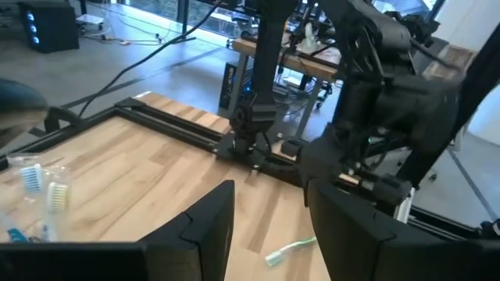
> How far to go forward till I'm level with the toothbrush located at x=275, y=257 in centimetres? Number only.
24.4
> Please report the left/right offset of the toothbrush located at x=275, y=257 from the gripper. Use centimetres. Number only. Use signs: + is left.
-3.0
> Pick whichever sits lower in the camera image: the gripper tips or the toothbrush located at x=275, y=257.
the toothbrush located at x=275, y=257
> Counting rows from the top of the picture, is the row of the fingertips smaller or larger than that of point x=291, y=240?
smaller
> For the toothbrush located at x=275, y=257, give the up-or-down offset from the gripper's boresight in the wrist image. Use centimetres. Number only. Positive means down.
27.9
